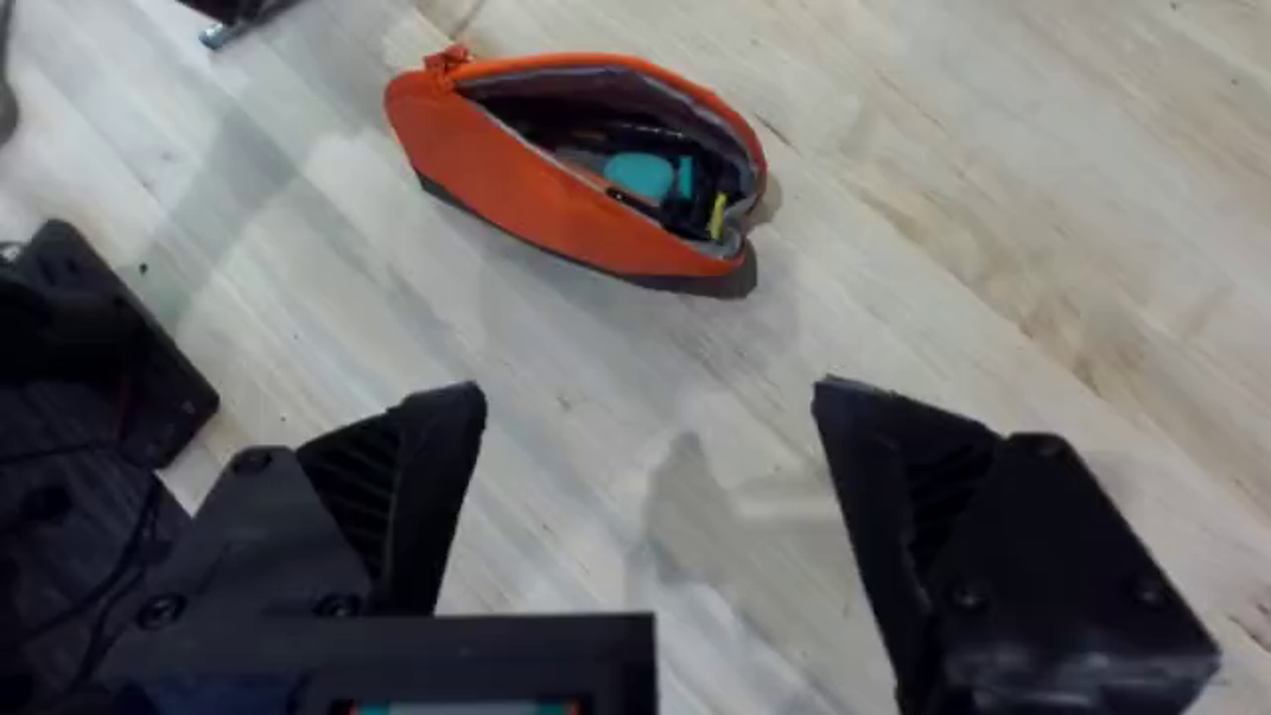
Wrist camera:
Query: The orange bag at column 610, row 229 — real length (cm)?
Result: 21.5
